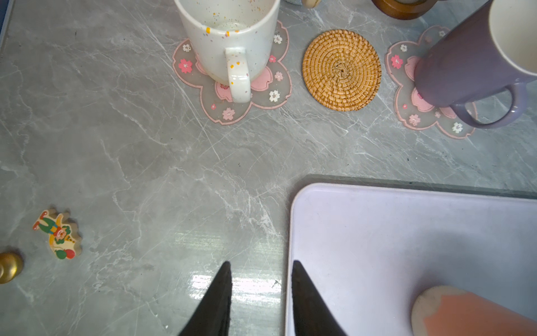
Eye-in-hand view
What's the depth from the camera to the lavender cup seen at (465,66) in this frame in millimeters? 203 mm
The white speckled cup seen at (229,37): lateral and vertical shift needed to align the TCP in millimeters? 26 mm left, then 105 mm up
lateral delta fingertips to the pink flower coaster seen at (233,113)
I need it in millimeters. 37 mm left
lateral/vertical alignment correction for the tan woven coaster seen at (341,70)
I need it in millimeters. 106 mm right, then 80 mm up
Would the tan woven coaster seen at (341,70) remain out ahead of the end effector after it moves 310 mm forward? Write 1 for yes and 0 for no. 0
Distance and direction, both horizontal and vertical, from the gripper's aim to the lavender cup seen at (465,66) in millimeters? 219 mm right, then 85 mm up
